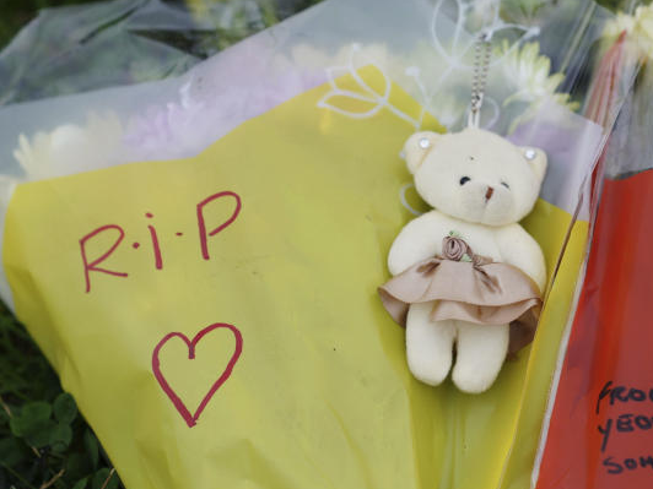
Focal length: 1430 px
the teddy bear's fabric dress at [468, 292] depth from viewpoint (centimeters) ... 64
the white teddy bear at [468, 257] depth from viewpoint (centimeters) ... 66
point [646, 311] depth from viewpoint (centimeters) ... 64
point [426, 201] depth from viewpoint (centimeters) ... 70
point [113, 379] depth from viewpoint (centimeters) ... 67
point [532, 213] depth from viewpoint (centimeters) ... 70
